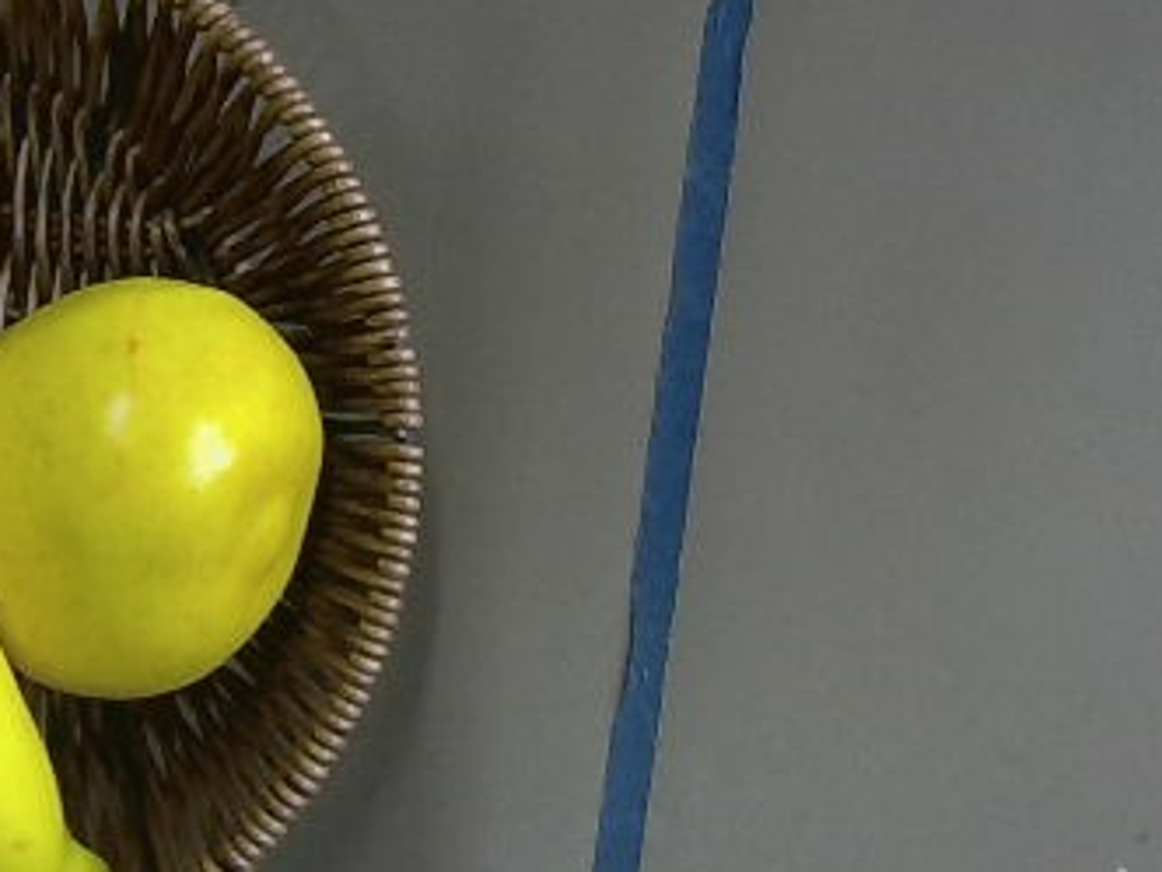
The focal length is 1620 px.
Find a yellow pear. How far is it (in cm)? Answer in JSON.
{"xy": [120, 481], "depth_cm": 27.7}
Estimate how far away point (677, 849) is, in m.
0.360
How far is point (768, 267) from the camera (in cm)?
35.9
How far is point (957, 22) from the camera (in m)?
0.358
